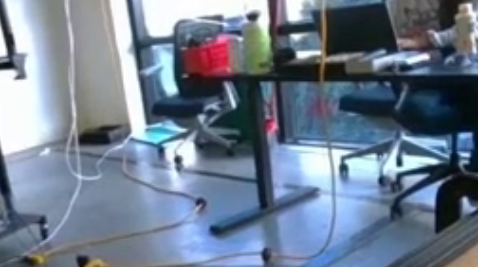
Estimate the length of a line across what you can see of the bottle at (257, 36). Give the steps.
Physical size ~ 25.4 cm
Opposite edges: (257, 12), (257, 72)
Size in the image = 72 - 12 = 60 px
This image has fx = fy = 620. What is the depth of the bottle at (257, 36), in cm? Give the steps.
Distance from the camera = focal length * physical size / size in the image = 620 * 25.4 / 60 = 262.5 cm
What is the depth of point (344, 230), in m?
2.793
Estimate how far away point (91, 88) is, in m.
4.959
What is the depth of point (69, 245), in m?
3.122
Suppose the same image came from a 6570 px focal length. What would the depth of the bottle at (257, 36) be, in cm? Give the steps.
Distance from the camera = focal length * physical size / size in the image = 6570 * 25.4 / 60 = 2781.3 cm
